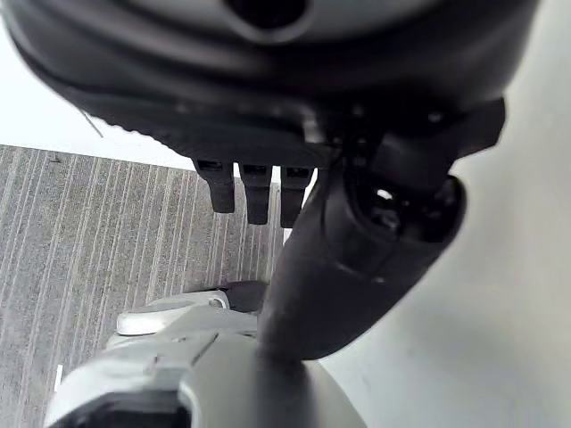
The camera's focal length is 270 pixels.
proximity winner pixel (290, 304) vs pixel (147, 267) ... Pixel (290, 304)
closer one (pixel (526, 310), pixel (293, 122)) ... Pixel (293, 122)
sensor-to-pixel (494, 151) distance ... 9.1 cm
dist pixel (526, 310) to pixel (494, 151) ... 5.2 cm
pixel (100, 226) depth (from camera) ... 58.5 cm
